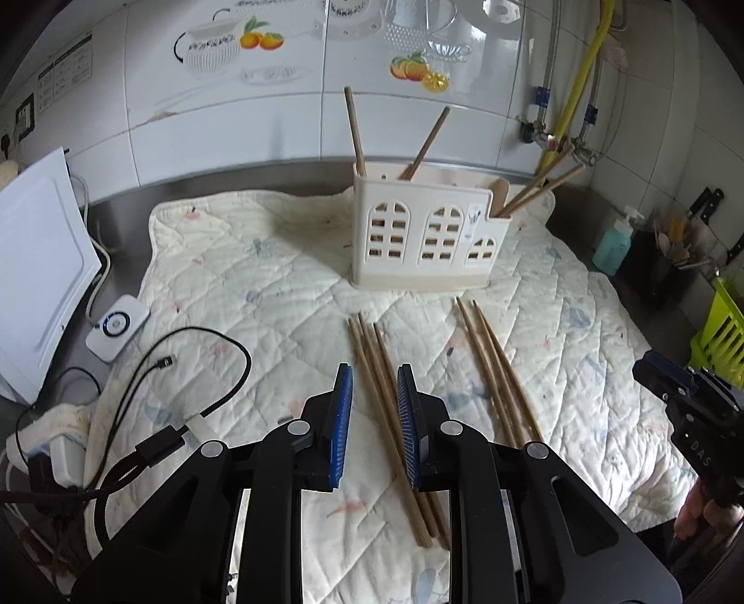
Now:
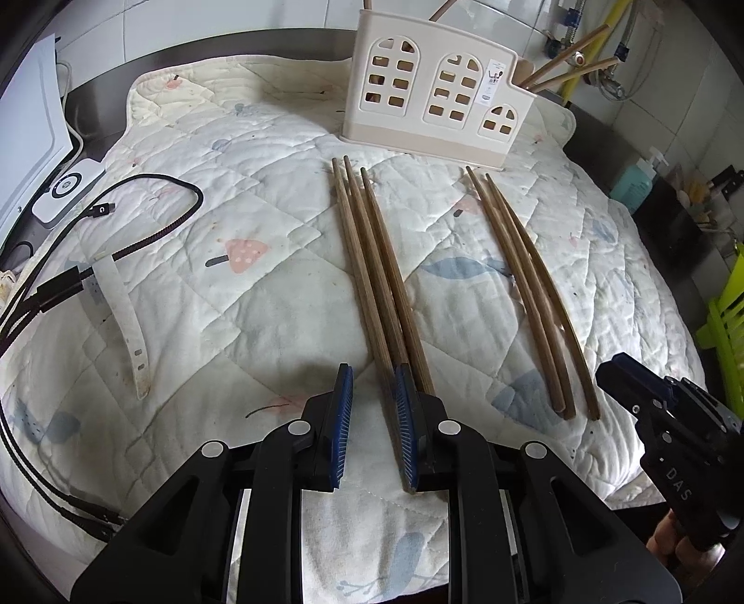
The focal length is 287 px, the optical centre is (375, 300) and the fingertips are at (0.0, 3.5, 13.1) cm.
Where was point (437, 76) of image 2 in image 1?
[426, 228]
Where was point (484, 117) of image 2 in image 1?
[468, 251]
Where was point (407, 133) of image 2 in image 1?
[405, 276]
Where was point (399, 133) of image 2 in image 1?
[399, 277]
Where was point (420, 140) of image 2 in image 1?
[417, 279]
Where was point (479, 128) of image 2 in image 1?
[464, 261]
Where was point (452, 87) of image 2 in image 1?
[439, 235]
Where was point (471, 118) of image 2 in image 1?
[457, 255]
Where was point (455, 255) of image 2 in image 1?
[447, 392]
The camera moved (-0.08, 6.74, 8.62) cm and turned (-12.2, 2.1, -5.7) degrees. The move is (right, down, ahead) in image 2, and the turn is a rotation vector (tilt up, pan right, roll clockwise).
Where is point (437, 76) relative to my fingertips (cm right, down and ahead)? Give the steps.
Match in image 1: (426, 228)
Lens distortion: too large to triangulate
Depth by eye ≈ 19.5 cm
Right of the camera ≈ 5.6 cm
Down from the camera ≈ -20.1 cm
From the fingertips = (right, down, depth) - fingertips = (5.6, -20.1, 19.5) - (0.0, 3.5, 13.1) = (5.6, -23.6, 6.4) cm
Between the fingers? no
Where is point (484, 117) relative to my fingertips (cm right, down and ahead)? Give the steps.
Match in image 1: (468, 251)
Lens distortion: too large to triangulate
Depth by eye ≈ 23.1 cm
Right of the camera ≈ 11.1 cm
Down from the camera ≈ -18.5 cm
From the fingertips = (right, down, depth) - fingertips = (11.1, -18.5, 23.1) - (0.0, 3.5, 13.1) = (11.1, -22.0, 10.0) cm
Between the fingers? no
